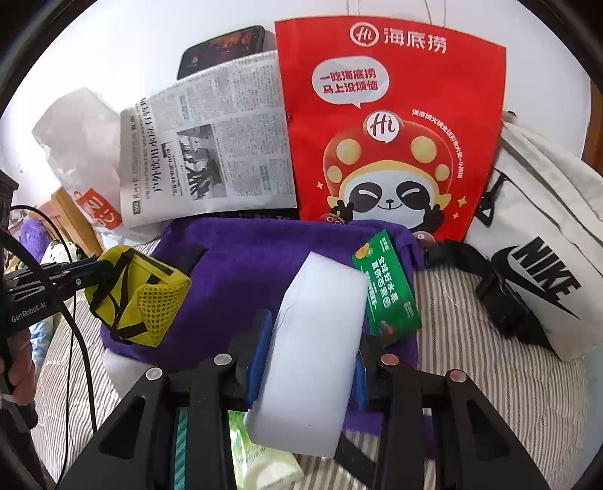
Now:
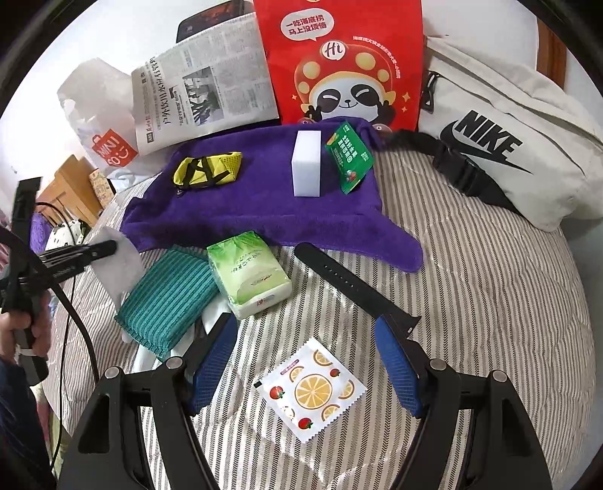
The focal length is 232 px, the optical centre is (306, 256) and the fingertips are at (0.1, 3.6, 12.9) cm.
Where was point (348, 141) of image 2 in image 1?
[384, 264]
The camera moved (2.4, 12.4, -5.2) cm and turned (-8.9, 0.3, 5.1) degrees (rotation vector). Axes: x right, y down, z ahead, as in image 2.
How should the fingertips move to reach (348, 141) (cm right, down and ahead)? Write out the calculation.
In image 1: (384, 264)
Lens distortion: too large to triangulate
Depth by eye ≈ 28.0 cm
Right of the camera ≈ 5.6 cm
Down from the camera ≈ -15.4 cm
Offset = (right, down, depth) − fingertips = (5.6, -15.4, 28.0) − (0.1, 3.6, 12.9) = (5.5, -19.0, 15.1) cm
Between the fingers? no
